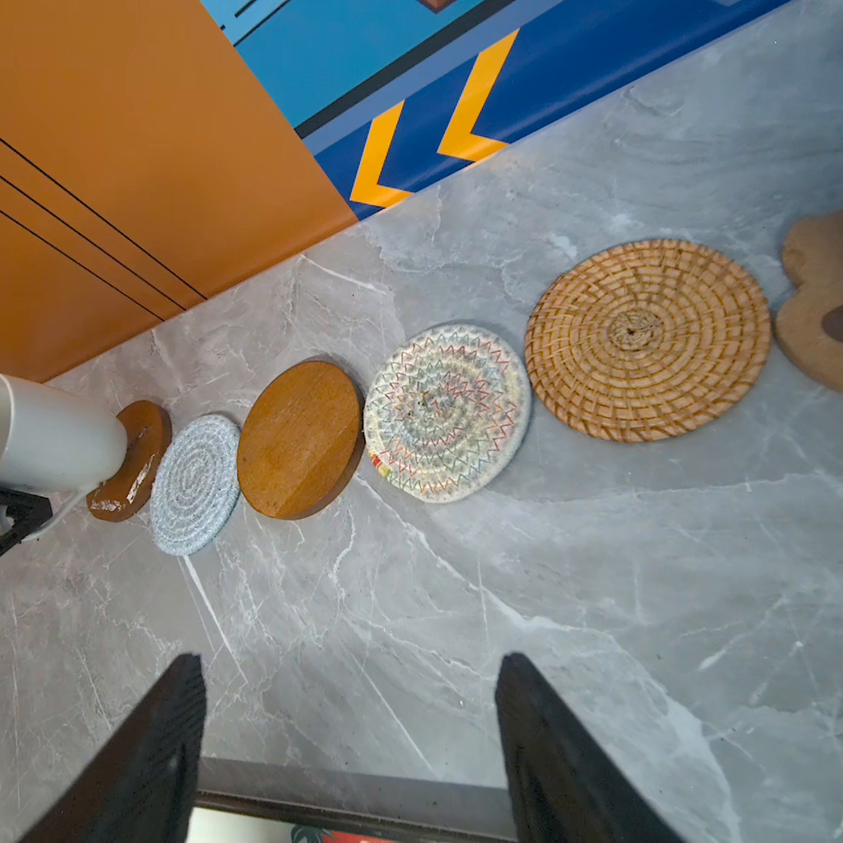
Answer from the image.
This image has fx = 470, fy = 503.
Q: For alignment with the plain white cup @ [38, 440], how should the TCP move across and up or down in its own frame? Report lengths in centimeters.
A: left 23.4 cm, down 9.2 cm
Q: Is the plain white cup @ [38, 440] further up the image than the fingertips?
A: yes
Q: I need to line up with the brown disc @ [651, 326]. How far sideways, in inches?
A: right 6.0 in
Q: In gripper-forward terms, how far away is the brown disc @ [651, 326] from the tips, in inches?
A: 6.6 in
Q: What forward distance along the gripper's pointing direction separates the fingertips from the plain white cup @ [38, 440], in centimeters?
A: 24.6 cm
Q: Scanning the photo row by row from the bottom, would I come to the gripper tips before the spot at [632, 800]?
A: no
